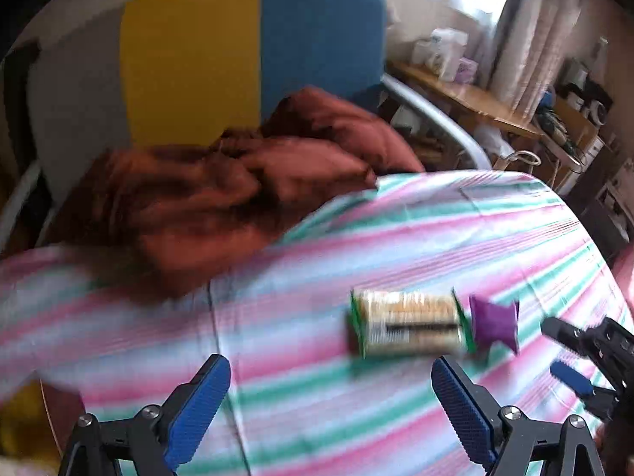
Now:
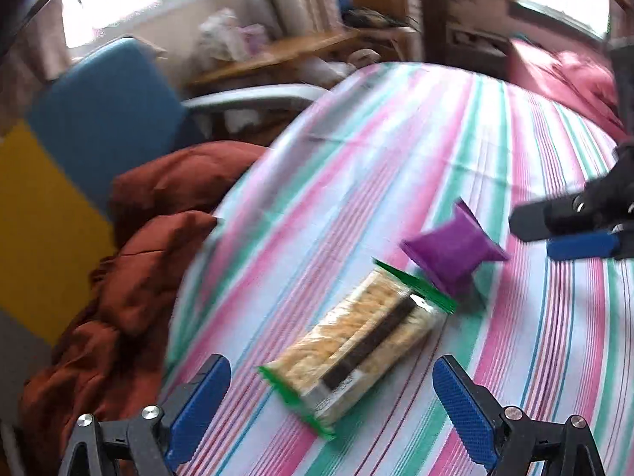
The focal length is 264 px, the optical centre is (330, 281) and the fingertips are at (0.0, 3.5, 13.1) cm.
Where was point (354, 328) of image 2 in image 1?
[420, 312]
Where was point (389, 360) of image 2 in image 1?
[425, 345]
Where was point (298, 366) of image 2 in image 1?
[376, 304]
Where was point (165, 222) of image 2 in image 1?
[346, 157]
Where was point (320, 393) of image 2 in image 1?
[380, 328]
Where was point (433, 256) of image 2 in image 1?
[482, 315]
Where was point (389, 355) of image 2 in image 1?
[427, 344]
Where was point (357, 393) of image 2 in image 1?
[395, 349]
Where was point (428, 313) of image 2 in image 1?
[459, 341]
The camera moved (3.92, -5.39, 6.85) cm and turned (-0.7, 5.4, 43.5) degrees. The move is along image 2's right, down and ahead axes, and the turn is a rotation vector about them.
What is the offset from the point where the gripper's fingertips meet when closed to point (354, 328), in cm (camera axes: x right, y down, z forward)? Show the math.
Match in image 1: (420, 312)
Lens distortion: small
With the camera's turn undone = (420, 312) rotated by (0.7, -5.4, -43.5) degrees = (391, 249)
Parallax in y = 249 − 328 = -79 px
Pixels from centre = 249 − 281 = -32 px
Depth = (focal length × move down − pixels from centre × move ahead) / parallax = (264 × (-5.39) − (-32) × 6.85) / (-79) = (-1422.96 − (-219.2)) / (-79) = -1203.76 / (-79) = 15.2 cm
Right of the camera = (x − centre x) × depth / focal length = (354 − 330) × 15.2 / 264 = 1.4 cm
Down from the camera = (y − centre y) × depth / focal length = (328 − 281) × 15.2 / 264 = 2.7 cm
Offset = (right, down, depth) − fingertips = (1.4, 2.7, 15.2) − (0.0, 3.5, 13.1) = (1.4, -0.8, 2.1) cm
If I closed now, would that point be between the fingertips? no
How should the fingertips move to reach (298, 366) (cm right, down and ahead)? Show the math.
Match in image 1: (376, 304)
Lens distortion: small
With the camera's turn undone = (376, 304) rotated by (0.7, -5.4, -43.5) degrees = (355, 272)
Parallax in y = 272 − 366 = -94 px
Pixels from centre = 272 − 281 = -9 px
Depth = (focal length × move down − pixels from centre × move ahead) / parallax = (264 × (-5.39) − (-9) × 6.85) / (-94) = (-1422.96 − (-61.65)) / (-94) = -1361.31 / (-94) = 14.5 cm
Right of the camera ≈ -1.9 cm
Down from the camera ≈ 4.9 cm
Offset = (right, down, depth) − fingertips = (-1.9, 4.9, 14.5) − (0.0, 3.5, 13.1) = (-1.9, 1.4, 1.4) cm
If I closed now, would that point be between the fingertips? maybe
